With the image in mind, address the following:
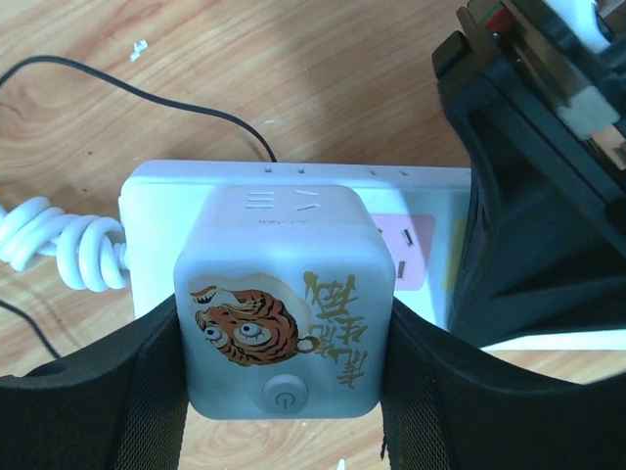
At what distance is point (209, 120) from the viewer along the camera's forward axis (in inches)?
7.62

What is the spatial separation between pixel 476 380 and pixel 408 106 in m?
0.159

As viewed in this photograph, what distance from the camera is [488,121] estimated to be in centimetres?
10.5

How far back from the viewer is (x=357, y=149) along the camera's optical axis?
204 mm

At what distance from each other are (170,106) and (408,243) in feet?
0.401

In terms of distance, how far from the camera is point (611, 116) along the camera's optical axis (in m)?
0.085

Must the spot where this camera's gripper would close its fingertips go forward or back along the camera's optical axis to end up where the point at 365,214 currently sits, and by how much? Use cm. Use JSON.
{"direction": "back", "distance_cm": 2.6}

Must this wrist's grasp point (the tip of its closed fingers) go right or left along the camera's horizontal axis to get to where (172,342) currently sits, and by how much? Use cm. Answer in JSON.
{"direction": "left", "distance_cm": 2.7}

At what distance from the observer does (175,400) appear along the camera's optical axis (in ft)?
0.363

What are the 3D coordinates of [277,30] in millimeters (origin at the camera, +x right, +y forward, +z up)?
(-17, 192, 93)

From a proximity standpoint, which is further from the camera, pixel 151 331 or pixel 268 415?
pixel 268 415

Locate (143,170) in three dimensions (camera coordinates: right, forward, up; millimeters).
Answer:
(-65, 158, 24)

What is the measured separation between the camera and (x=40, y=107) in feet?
0.601

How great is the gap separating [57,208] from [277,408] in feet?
0.448

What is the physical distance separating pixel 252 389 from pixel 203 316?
0.026 m

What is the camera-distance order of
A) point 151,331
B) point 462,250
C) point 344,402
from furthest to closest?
point 462,250 → point 344,402 → point 151,331

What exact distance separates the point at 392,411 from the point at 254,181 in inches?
3.52

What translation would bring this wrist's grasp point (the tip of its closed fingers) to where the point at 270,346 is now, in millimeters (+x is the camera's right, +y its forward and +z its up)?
(-2, -39, -9)

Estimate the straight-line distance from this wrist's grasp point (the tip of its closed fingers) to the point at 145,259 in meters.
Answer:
0.063

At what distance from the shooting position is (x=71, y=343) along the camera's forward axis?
0.655 ft

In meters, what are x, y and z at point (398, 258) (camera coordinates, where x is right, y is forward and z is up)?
(0.034, 0.173, -0.009)

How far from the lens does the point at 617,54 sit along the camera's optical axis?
82mm

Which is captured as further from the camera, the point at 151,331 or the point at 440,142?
the point at 440,142

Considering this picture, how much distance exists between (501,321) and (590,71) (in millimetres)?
110

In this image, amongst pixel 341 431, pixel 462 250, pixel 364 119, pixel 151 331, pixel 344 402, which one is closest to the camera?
pixel 151 331

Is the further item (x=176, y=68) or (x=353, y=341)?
(x=176, y=68)

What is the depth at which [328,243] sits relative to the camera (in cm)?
10.7
